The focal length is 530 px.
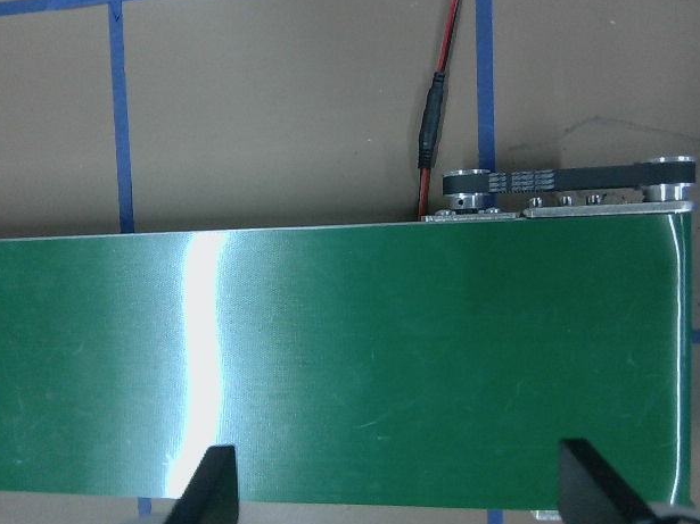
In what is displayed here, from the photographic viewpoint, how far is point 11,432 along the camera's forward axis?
31.4 centimetres

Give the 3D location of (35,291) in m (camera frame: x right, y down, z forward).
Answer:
(-0.181, 0.017, 0.305)

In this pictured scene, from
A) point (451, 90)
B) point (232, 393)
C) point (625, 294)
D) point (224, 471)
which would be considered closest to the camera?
point (224, 471)

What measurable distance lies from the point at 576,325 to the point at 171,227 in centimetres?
26.1

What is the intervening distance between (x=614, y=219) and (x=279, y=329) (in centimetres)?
18.0

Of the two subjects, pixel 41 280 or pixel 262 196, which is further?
pixel 262 196

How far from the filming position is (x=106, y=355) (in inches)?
11.91

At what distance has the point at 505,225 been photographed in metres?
0.264

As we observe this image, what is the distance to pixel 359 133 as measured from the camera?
0.336 m

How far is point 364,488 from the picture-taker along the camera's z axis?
0.283 metres

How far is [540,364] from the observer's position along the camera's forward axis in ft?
0.877

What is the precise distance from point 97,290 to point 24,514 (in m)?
0.221

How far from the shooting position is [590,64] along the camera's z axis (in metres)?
0.314

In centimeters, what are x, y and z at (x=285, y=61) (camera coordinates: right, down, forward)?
(-4.2, -13.0, 34.0)

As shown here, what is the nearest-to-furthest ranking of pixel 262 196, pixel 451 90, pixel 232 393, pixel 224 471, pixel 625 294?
pixel 224 471 < pixel 625 294 < pixel 232 393 < pixel 451 90 < pixel 262 196

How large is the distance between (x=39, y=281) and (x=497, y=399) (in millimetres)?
264

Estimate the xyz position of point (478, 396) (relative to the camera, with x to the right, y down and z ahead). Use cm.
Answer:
(6.7, 7.0, 27.3)

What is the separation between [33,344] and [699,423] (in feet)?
1.327

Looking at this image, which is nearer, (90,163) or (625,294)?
(625,294)

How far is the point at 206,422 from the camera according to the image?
0.972 feet

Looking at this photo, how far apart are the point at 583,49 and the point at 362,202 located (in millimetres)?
163

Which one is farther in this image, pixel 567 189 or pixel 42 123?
pixel 42 123

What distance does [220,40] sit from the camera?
346mm
